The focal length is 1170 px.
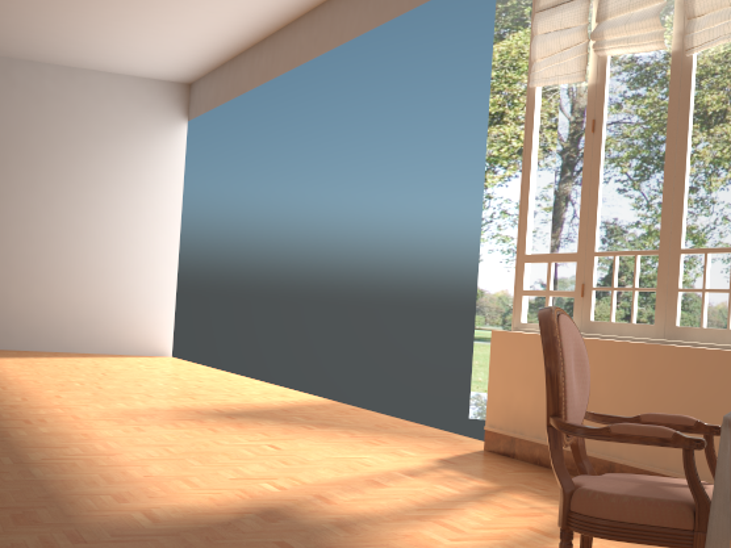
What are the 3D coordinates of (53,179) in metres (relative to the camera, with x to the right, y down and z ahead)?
(-4.32, -1.31, 16.66)

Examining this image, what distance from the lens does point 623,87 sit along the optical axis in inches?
266

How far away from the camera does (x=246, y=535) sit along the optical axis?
4.43 metres

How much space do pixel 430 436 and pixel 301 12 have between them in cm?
596

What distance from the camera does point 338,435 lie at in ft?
26.4

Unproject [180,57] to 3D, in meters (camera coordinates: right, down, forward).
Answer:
(-2.39, -2.82, 15.50)

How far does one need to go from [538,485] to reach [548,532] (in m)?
1.37

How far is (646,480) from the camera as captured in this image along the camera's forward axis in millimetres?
3384

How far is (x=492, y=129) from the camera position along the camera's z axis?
1403 centimetres

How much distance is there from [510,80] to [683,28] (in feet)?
25.5

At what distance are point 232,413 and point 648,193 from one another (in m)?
4.13

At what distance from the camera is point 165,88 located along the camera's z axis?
56.6 ft

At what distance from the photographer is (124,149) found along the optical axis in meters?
17.0

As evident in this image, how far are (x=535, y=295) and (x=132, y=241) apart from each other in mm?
10565

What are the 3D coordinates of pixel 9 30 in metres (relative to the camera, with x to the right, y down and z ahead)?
(-4.33, -2.97, 14.76)

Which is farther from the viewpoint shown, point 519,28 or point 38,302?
point 38,302

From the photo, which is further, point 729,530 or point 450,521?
point 450,521

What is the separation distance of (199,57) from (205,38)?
1135 mm

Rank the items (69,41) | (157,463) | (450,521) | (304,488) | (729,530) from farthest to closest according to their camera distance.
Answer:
(69,41) > (157,463) > (304,488) > (450,521) > (729,530)

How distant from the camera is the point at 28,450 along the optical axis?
6477mm

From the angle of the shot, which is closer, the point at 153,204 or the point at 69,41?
the point at 69,41

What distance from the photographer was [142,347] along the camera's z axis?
1711 centimetres

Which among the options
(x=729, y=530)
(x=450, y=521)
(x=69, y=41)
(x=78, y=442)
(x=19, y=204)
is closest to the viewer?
(x=729, y=530)
